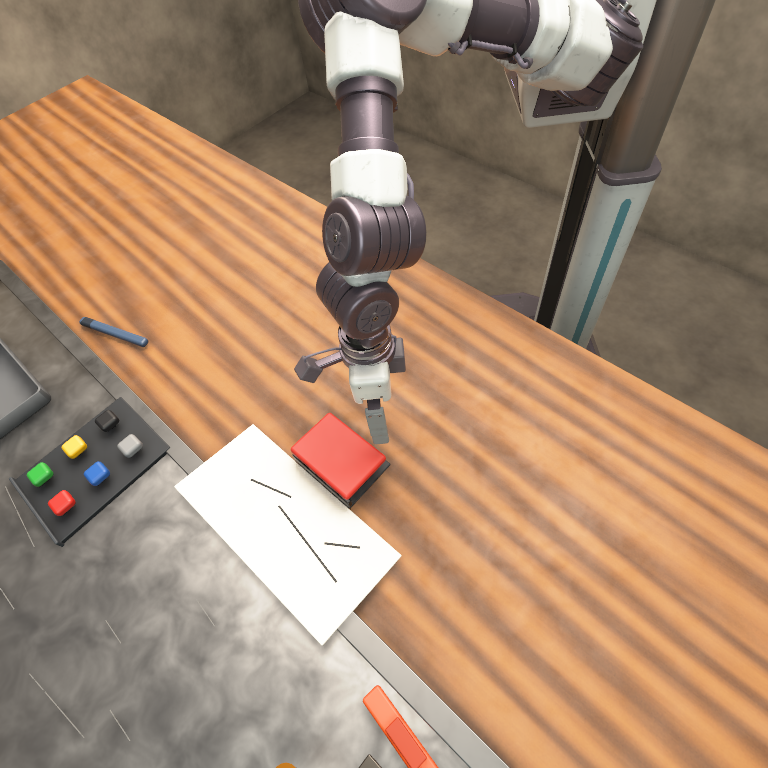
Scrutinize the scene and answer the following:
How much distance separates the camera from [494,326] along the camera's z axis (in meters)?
0.885

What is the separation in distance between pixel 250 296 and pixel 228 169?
1.409ft

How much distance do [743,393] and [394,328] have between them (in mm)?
1444

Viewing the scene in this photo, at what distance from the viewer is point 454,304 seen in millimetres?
920

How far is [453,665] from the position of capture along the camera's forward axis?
0.615 metres

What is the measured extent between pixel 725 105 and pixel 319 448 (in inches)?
71.05

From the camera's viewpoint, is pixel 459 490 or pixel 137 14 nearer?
pixel 459 490

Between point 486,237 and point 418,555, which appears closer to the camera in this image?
point 418,555

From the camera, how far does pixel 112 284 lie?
1030mm

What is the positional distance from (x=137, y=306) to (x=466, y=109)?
1.952 m

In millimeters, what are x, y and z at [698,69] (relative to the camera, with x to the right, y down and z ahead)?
(1012, -1012, 1623)

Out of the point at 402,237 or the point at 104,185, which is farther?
the point at 104,185

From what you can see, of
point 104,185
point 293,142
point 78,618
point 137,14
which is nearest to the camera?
point 78,618

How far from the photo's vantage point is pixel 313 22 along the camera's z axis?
0.478m

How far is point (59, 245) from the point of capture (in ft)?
3.647

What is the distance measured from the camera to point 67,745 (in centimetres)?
60.1

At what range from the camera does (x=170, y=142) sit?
1293mm

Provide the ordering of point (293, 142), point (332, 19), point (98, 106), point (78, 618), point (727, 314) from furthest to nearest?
1. point (293, 142)
2. point (727, 314)
3. point (98, 106)
4. point (78, 618)
5. point (332, 19)

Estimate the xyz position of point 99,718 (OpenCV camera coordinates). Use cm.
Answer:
(-34.6, 40.6, 61.3)

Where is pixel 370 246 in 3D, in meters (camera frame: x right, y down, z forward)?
(-0.012, -0.125, 0.459)

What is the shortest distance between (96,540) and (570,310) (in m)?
1.131

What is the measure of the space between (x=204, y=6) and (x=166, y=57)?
296 mm

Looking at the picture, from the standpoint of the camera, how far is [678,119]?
1.761 metres
